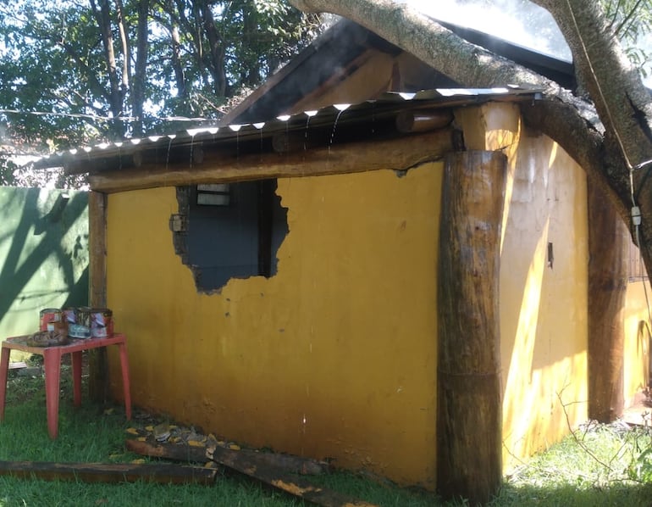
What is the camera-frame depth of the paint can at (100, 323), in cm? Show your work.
Edge pixels: (101, 308), (101, 338)
Real span parallel to the image plane ~ 27.7 cm
Span in pixels = 338 - 308 = 30 px
Focal length ~ 600 px
Depth = focal length * real span / span in pixels = 600 * 27.7 / 30 = 554.0 cm
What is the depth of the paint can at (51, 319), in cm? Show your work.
Edge pixels: (50, 308), (50, 330)
Real span parallel to the image plane ~ 20.1 cm
Span in pixels = 330 - 308 = 22 px
Depth = focal length * real span / span in pixels = 600 * 20.1 / 22 = 548.2 cm
